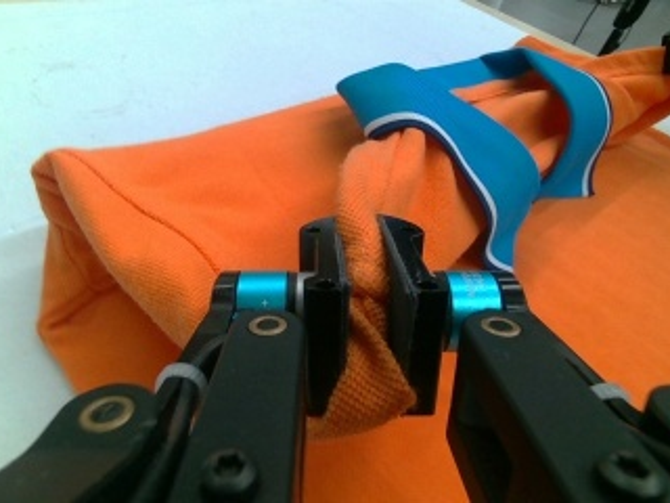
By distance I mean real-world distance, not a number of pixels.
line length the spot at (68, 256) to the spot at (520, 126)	205 mm.
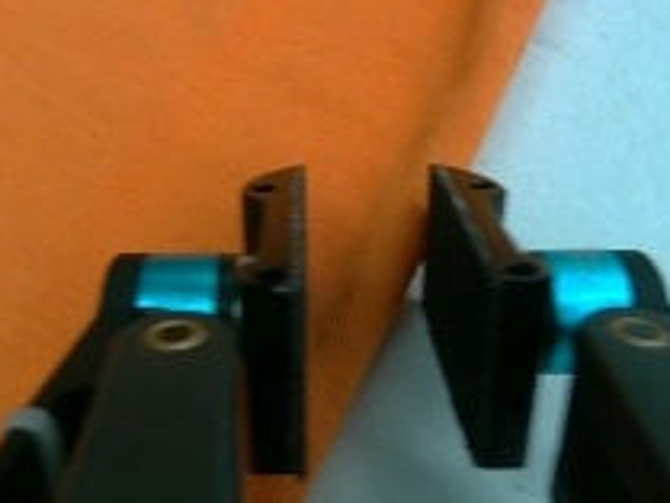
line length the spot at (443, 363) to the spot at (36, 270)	70 mm.
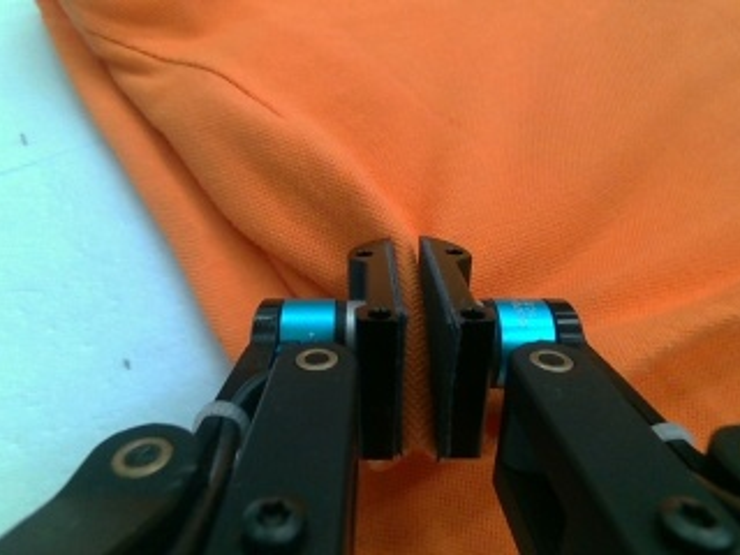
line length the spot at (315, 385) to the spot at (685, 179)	152 mm.
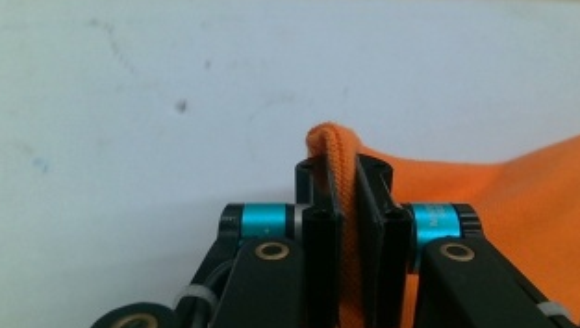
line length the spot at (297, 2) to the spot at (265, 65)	71 mm.
